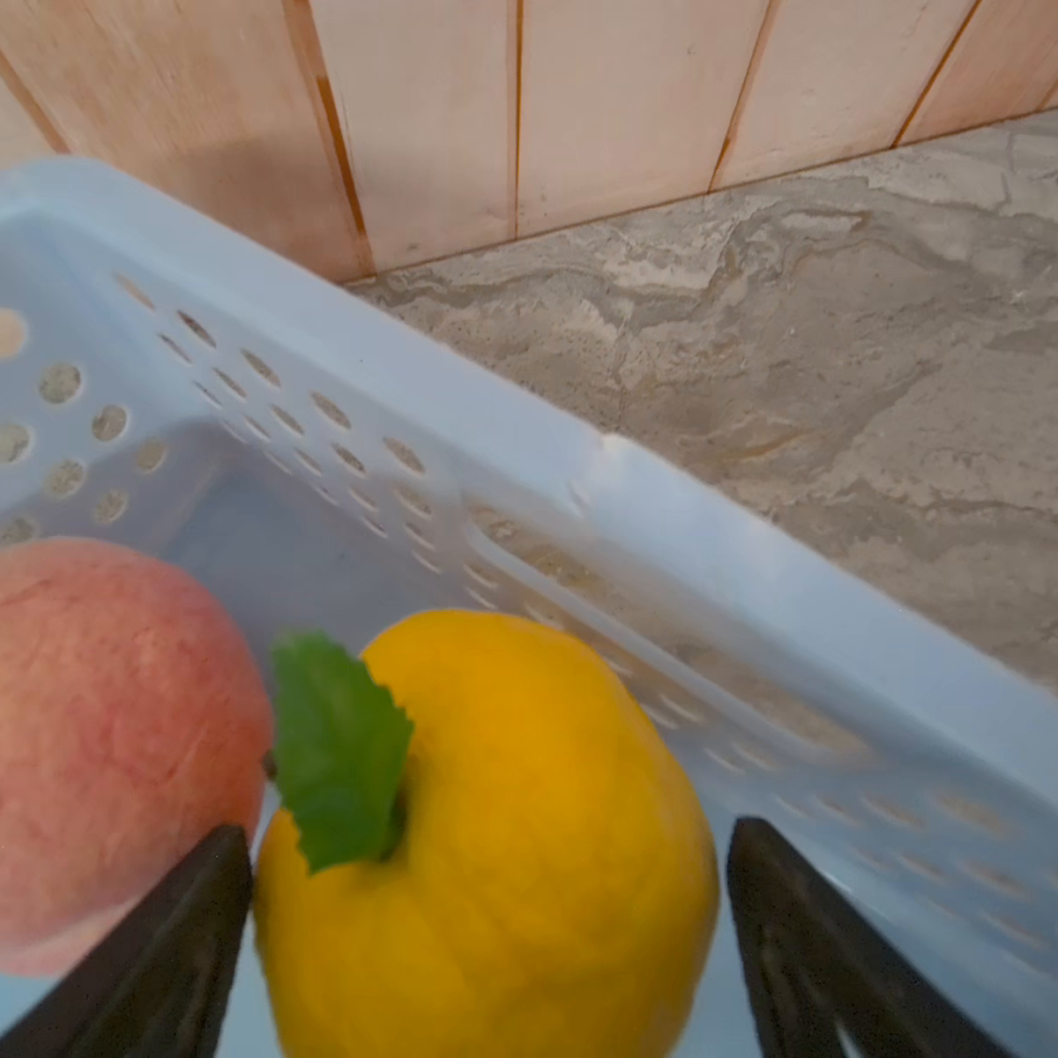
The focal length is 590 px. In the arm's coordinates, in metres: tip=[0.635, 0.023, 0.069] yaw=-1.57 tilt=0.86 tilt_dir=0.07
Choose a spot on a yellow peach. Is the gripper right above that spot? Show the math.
Yellow peach: pixel (498, 878)
Spot straight below the gripper: (489, 858)
Gap right in the picture ≈ 0.003 m
Gap up in the picture ≈ 0.001 m
Picture right, in the arm's axes = (cos(yaw), sin(yaw)) = (cos(-1.57), sin(-1.57)) = (0.001, -1.000)
Picture up, in the arm's axes = (-sin(yaw), cos(yaw)) = (1.000, 0.001)
Move = gap right × picture right + gap up × picture up = 0.003 × (0.001, -1.000) + 0.001 × (1.000, 0.001) = (0.001, -0.003) m
Goal = tip + move = (0.635, 0.023) + (0.001, -0.003) = (0.636, 0.020) m
Length of the move = √(0.001² + (-0.003)²) = 0.003 m
Lined up (within 0.02 m)? 0.003 < 0.02, so yes
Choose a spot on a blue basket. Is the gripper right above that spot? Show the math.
Blue basket: pixel (680, 515)
Spot straight below the gripper: (489, 858)
Gap right in the picture ≈ 0.026 m
Gap up in the picture ≈ 0.040 m
Picture right, in the arm's axes = (cos(yaw), sin(yaw)) = (cos(-1.57), sin(-1.57)) = (0.001, -1.000)
Picture up, in the arm's axes = (-sin(yaw), cos(yaw)) = (1.000, 0.001)
Move = gap right × picture right + gap up × picture up = 0.026 × (0.001, -1.000) + 0.040 × (1.000, 0.001) = (0.040, -0.026) m
Goal = tip + move = (0.635, 0.023) + (0.040, -0.026) = (0.675, -0.003) m
Length of the move = √(0.040² + (-0.026)²) = 0.048 m
Lined up (within 0.02 m)? 0.048 ≥ 0.02, so no
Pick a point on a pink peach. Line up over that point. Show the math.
Pink peach: pixel (12, 741)
Spot straight below the gripper: (489, 858)
Gap right in the picture ≈ -0.065 m
Gap up in the picture ≈ 0.015 m
Picture right, in the arm's axes = (cos(yaw), sin(yaw)) = (cos(-1.57), sin(-1.57)) = (0.001, -1.000)
Picture up, in the arm's axes = (-sin(yaw), cos(yaw)) = (1.000, 0.001)
Move = gap right × picture right + gap up × picture up = -0.065 × (0.001, -1.000) + 0.015 × (1.000, 0.001) = (0.015, 0.065) m
Goal = tip + move = (0.635, 0.023) + (0.015, 0.065) = (0.650, 0.088) m
Length of the move = √(0.015² + 0.065²) = 0.067 m
Lined up before moving (within 0.02 m)? 0.067 ≥ 0.02, so no
